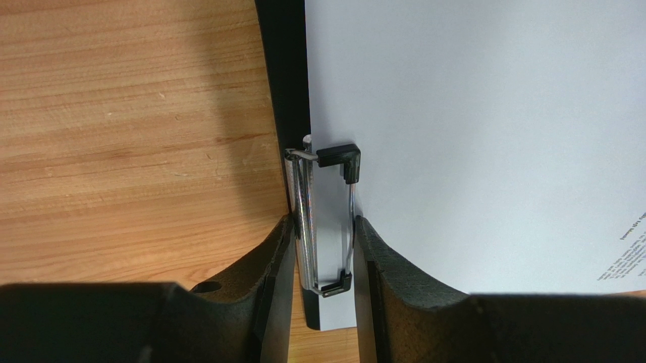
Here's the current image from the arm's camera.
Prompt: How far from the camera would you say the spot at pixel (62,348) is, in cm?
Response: approx. 3.0 cm

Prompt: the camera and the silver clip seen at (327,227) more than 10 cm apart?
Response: yes

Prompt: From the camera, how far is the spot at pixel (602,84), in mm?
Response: approx. 120 mm

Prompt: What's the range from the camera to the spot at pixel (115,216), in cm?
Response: approx. 14.0 cm

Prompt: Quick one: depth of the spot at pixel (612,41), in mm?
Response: approx. 109 mm

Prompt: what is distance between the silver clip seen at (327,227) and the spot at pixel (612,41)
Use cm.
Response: approx. 12.5 cm

